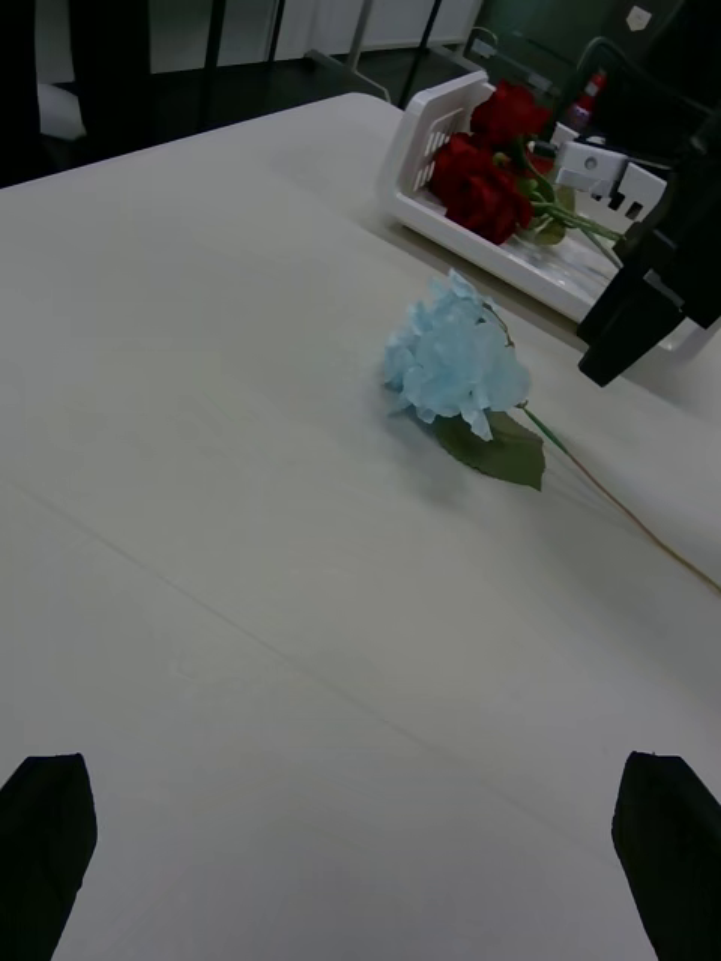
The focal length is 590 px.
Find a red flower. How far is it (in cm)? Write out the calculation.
Position in the image: (509, 111)
Endpoints: (486, 101), (521, 136)
Span in the image = sqrt((521 - 486)^2 + (136 - 101)^2) = 49 px
Real span ≈ 5.6 cm
Depth = focal length * real span / span in the image = 590 * 5.6 / 49 = 67.4 cm
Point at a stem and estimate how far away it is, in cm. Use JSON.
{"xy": [547, 431], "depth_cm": 47.5}
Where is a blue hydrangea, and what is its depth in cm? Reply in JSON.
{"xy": [458, 352], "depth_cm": 39.2}
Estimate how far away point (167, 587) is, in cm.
28.7
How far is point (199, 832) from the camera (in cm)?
22.6
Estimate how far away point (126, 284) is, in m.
0.426
